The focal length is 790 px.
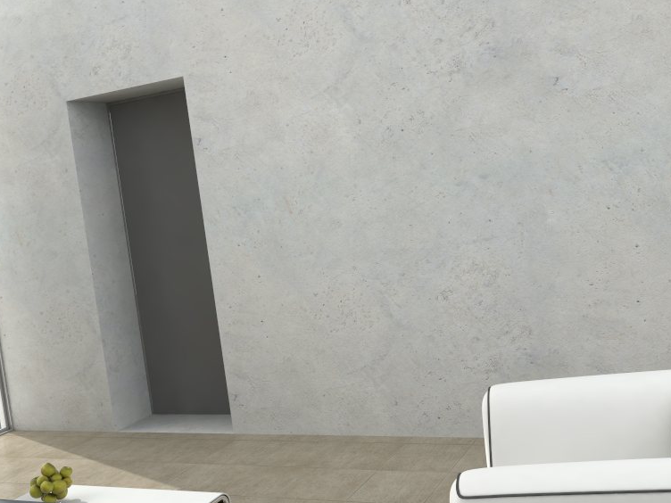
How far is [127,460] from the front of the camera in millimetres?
4505

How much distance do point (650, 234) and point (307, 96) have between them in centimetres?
188

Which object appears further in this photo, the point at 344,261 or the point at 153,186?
the point at 153,186

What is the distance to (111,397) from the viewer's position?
5123mm

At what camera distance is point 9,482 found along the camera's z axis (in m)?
4.43

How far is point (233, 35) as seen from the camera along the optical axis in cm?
437

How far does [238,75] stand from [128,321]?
1897 mm

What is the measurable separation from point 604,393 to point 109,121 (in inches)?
158

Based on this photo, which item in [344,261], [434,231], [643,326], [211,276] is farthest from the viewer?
[211,276]

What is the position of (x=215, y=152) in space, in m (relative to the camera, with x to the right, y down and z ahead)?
(-0.68, -0.57, 4.52)

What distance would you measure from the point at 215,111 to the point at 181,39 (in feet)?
1.52

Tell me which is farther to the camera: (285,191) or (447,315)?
(285,191)

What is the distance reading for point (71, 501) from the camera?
3.17 metres

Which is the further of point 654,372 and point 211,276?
point 211,276

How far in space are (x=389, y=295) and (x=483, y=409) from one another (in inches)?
71.7

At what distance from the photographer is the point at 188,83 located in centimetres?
454

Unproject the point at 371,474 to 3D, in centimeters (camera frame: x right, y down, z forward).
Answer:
(17, 105, 375)

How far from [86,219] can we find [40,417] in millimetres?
1416

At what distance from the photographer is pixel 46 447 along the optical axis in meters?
5.01

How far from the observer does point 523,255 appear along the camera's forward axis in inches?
150

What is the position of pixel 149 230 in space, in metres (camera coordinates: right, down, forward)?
(-1.22, -0.14, 5.25)

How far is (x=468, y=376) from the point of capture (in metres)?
4.02

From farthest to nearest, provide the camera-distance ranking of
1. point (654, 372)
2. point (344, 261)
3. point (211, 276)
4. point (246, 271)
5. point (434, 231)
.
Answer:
point (211, 276) → point (246, 271) → point (344, 261) → point (434, 231) → point (654, 372)
